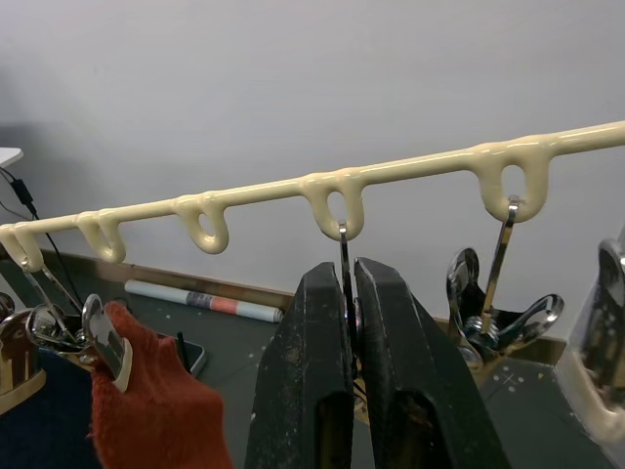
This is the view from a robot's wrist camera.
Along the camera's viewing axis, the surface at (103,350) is 14.1 cm out.
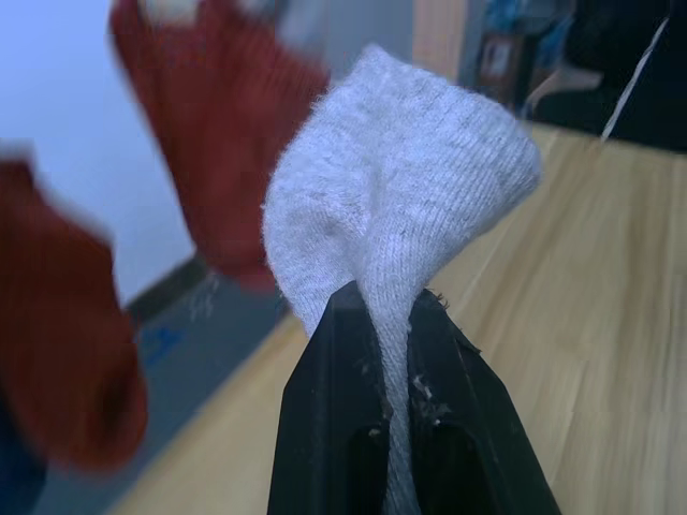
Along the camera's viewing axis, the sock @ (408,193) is 8.1 cm out.
